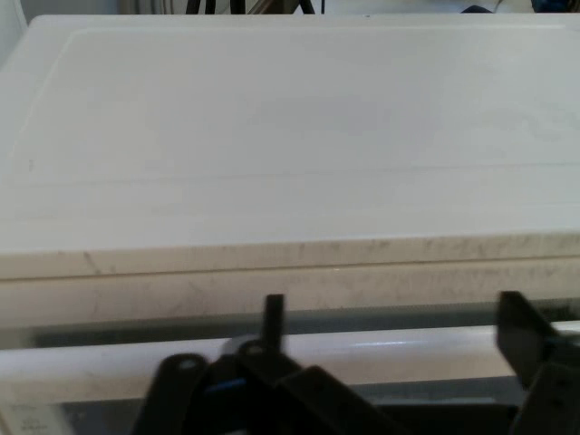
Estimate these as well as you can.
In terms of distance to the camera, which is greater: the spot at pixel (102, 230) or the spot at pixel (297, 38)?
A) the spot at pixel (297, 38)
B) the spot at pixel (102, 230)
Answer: A) the spot at pixel (297, 38)
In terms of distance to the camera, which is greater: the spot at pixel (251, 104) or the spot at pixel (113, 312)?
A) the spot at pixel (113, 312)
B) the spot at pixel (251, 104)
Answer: B) the spot at pixel (251, 104)
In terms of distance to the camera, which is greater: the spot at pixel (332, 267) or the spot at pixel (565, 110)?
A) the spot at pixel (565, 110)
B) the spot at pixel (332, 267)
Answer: A) the spot at pixel (565, 110)
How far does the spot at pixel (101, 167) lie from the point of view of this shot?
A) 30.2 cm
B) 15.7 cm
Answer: A) 30.2 cm
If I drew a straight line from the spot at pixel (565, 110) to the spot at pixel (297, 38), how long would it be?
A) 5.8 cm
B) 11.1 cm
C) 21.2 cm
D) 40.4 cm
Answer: C) 21.2 cm
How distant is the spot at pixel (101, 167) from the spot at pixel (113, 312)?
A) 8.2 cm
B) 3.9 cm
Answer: A) 8.2 cm
